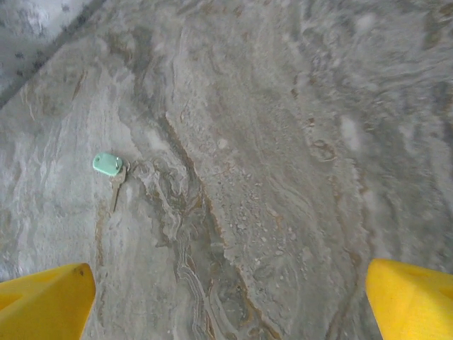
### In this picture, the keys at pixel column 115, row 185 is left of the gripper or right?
left

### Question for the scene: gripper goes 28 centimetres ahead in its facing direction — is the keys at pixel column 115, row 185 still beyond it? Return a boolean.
false

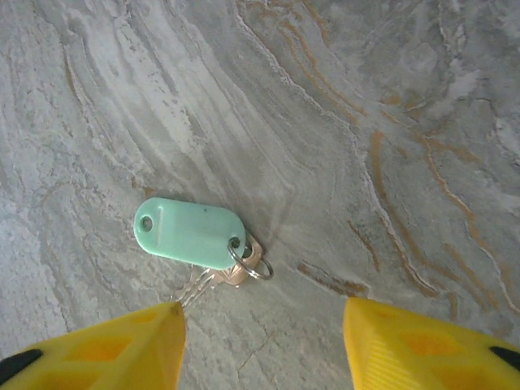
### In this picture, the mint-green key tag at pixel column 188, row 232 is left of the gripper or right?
left

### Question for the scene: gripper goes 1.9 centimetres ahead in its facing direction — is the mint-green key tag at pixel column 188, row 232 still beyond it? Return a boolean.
true

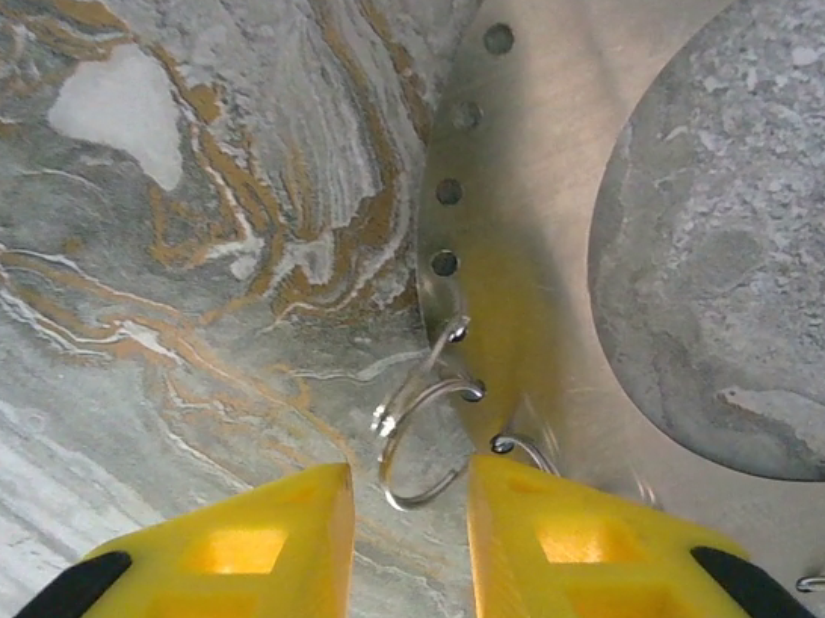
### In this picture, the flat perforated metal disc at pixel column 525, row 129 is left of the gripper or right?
right

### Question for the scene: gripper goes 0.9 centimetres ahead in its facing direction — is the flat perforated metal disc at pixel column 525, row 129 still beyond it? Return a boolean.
true

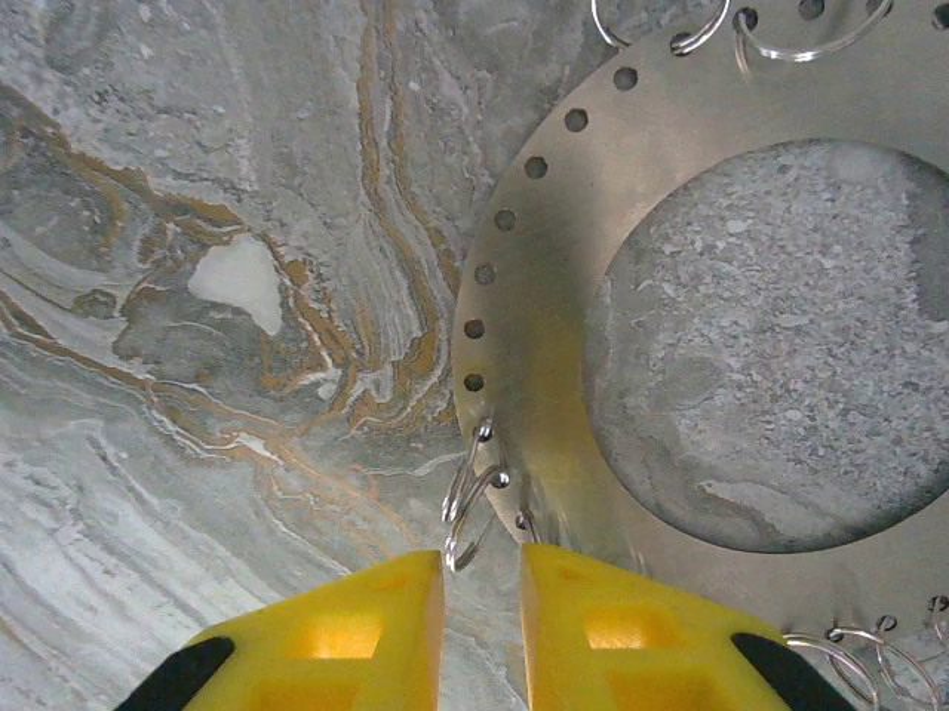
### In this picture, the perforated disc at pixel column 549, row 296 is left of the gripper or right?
right

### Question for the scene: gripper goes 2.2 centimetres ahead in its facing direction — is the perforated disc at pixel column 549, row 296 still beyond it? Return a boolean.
true

